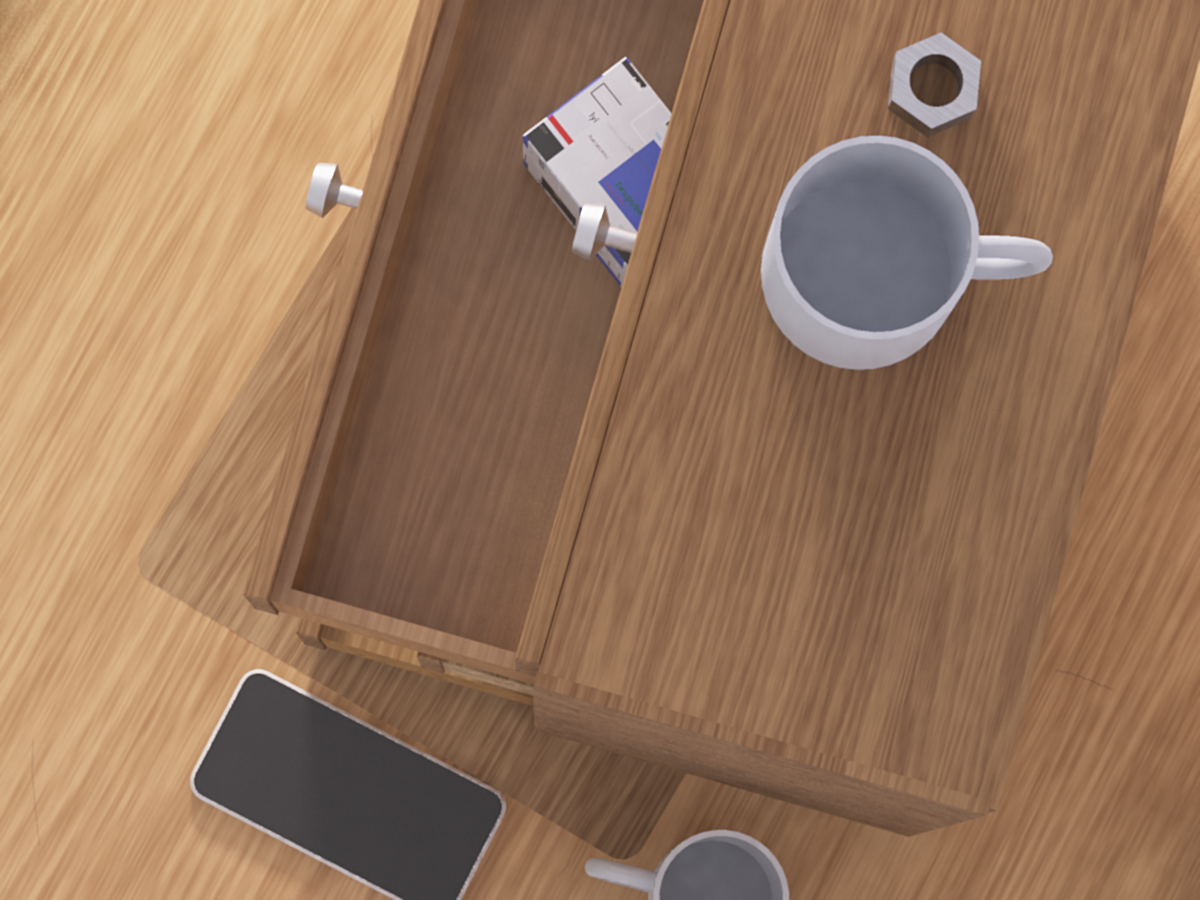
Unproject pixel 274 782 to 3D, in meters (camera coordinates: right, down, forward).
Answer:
(-0.175, 0.179, 2.115)

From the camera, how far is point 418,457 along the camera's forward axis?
76.81 inches

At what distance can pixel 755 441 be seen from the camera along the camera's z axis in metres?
1.772

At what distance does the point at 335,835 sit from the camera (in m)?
2.112

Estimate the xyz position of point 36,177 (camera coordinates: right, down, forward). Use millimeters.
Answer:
(-310, -150, 2162)

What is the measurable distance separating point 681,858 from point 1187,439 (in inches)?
14.19

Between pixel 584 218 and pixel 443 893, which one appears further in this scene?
pixel 443 893

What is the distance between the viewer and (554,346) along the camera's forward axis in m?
1.959

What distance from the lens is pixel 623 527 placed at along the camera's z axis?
1766 mm

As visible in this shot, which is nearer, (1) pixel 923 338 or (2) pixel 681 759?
(1) pixel 923 338

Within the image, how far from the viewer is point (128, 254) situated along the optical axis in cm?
215.8

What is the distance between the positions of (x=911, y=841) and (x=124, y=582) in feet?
1.474

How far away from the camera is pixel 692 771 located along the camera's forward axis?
2.091 m

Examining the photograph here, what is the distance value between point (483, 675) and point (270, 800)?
191 mm

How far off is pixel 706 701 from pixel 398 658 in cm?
33.7

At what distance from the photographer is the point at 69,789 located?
212.1cm

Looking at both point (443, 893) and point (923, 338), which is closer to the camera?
point (923, 338)
